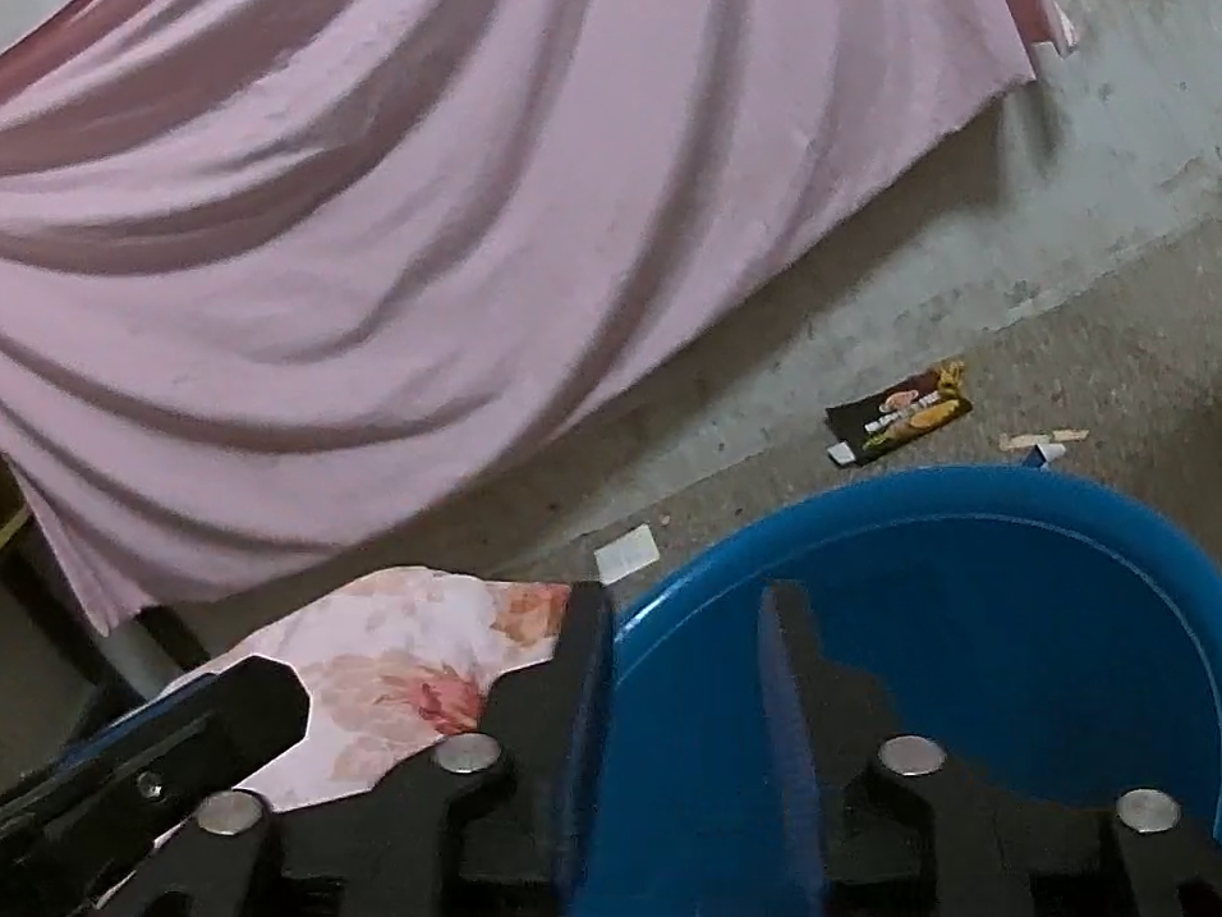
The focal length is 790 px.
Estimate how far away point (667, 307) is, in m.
1.05
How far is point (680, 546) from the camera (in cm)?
114.4
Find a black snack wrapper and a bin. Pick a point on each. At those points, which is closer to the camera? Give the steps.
Black snack wrapper: at (905, 412), depth ≈ 115.0 cm
Bin: at (1002, 481), depth ≈ 28.7 cm
Compare the depths: 28.7 < 115.0
Closer: bin
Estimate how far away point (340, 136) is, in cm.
92.6
